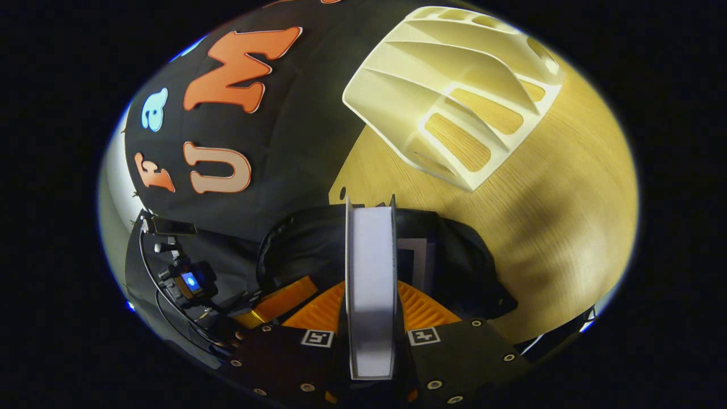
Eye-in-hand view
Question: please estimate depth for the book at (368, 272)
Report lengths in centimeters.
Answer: 11.6 centimetres

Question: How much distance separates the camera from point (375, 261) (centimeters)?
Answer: 11.8 centimetres

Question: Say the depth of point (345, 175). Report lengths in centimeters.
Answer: 67.2 centimetres

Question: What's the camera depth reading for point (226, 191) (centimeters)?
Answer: 61.1 centimetres

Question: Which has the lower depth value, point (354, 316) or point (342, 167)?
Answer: point (354, 316)

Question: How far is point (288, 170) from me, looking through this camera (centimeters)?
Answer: 64.8 centimetres

